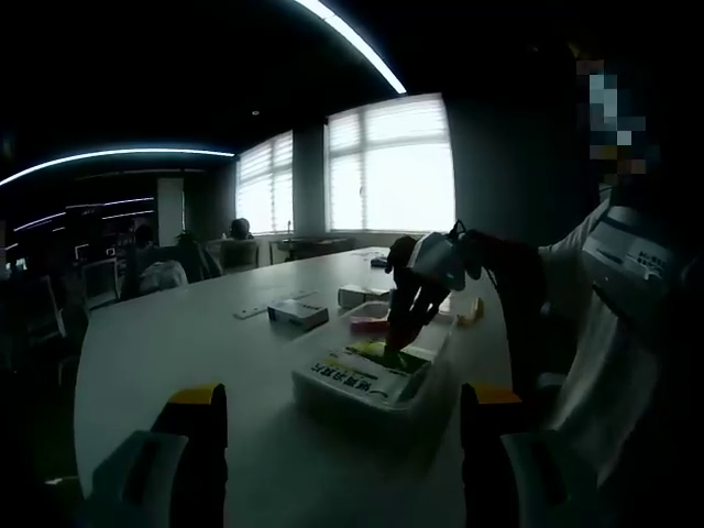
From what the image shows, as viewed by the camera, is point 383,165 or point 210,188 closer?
point 383,165

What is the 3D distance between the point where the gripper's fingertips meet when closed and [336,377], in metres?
0.112

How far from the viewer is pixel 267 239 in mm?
4101

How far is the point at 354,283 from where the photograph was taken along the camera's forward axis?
0.876 metres

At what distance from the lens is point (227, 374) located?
1.015 ft

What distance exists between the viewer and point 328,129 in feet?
9.768

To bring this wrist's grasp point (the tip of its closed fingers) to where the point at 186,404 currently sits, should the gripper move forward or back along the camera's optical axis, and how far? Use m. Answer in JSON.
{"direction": "back", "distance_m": 0.057}

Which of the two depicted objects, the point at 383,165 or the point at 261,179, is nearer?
the point at 383,165

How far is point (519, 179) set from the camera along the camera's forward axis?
1.776 metres

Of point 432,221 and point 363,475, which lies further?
point 432,221

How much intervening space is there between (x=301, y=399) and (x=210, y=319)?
40.7 centimetres

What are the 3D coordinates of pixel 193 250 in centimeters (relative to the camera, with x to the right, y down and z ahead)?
(-94.3, -18.5, 118.6)

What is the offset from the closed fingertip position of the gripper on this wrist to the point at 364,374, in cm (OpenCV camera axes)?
(2.0, 4.7, 10.5)

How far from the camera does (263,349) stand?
0.397m

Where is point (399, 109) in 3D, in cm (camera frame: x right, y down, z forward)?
(66.5, -219.9, 235.0)

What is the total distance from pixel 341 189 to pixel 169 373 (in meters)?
3.162

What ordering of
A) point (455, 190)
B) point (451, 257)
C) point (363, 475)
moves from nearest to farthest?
point (363, 475)
point (451, 257)
point (455, 190)

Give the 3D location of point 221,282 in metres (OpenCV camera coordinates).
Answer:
(-0.565, 0.006, 0.937)

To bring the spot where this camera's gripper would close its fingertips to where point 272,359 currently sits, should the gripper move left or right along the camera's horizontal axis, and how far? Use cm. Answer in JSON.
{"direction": "left", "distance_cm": 12.6}

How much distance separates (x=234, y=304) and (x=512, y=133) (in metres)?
2.874

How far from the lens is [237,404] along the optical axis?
0.811ft

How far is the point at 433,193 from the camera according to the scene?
243.4cm

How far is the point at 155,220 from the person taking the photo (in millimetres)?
4223

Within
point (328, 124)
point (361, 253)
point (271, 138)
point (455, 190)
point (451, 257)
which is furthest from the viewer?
point (271, 138)

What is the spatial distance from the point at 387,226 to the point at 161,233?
18.030ft

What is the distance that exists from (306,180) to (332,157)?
569 mm

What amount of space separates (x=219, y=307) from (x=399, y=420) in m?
0.611
